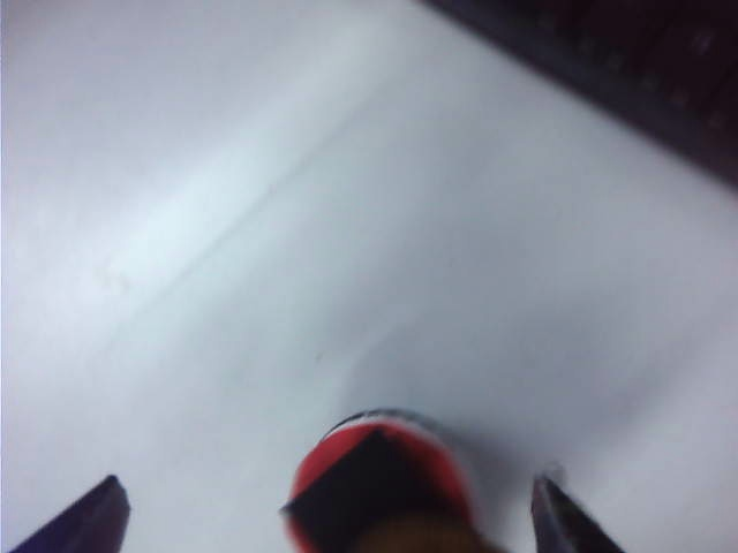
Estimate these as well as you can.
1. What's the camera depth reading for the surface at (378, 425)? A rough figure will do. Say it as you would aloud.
One hundred forty-eight millimetres
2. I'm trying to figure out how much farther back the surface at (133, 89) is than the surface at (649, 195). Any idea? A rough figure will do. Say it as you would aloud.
Thirty-eight millimetres
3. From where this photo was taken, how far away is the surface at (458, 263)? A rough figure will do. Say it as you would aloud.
One hundred ninety-six millimetres
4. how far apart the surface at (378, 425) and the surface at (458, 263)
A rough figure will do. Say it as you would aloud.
Seventy-four millimetres
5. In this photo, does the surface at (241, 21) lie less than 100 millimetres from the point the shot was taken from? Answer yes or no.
No
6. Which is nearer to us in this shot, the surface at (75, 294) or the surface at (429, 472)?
The surface at (429, 472)
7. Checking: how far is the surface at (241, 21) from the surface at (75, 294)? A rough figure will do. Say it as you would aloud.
One hundred thirty-four millimetres
